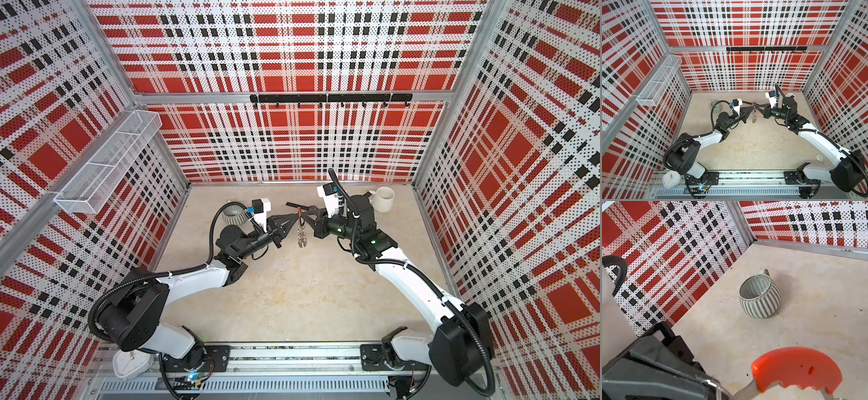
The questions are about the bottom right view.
As far as I can tell, the grey ribbed ceramic cup at pixel <760, 298> is 48.6cm from the camera.
The estimated width of the grey ribbed ceramic cup at pixel <760, 298> is 9.6cm.
